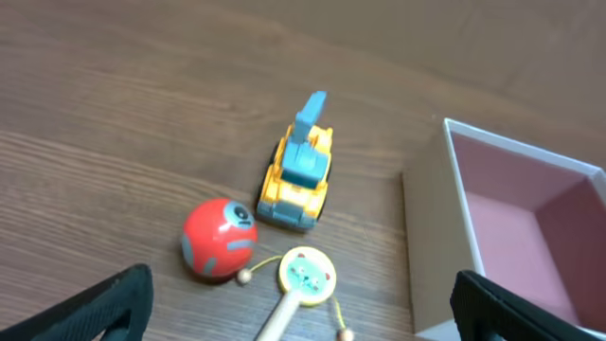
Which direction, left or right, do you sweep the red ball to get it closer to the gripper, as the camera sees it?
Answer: right
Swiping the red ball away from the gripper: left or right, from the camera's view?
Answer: left
